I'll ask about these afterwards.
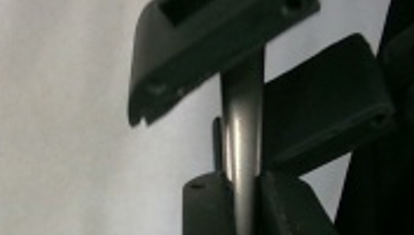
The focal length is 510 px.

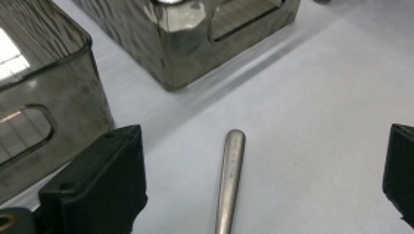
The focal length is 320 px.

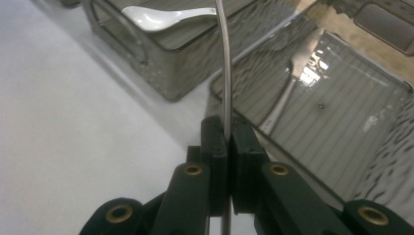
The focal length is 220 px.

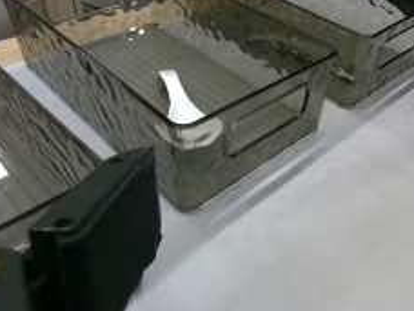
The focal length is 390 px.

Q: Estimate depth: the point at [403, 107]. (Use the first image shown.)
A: 0.107 meters
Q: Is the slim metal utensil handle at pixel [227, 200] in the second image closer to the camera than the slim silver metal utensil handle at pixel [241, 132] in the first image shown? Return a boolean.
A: false
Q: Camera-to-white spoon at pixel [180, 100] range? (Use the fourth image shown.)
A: 0.339 meters
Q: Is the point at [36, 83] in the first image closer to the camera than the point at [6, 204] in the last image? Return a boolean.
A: true
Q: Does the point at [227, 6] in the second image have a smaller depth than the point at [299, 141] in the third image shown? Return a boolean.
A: false
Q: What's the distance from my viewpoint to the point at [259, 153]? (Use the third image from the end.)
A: 0.211 meters
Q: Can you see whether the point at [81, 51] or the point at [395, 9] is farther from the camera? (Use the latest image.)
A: the point at [395, 9]
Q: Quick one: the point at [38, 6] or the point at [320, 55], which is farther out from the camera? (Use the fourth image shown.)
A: the point at [38, 6]
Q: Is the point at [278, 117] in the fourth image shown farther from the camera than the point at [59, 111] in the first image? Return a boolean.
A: true
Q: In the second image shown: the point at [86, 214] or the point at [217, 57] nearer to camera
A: the point at [86, 214]
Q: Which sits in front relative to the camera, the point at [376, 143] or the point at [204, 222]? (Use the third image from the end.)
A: the point at [204, 222]
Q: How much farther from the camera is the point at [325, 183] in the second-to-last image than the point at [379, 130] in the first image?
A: 0.108 meters
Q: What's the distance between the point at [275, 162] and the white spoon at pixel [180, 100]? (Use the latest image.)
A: 0.097 meters
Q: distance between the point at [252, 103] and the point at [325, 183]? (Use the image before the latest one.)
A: 0.107 meters
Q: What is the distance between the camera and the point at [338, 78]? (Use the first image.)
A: 0.112 meters
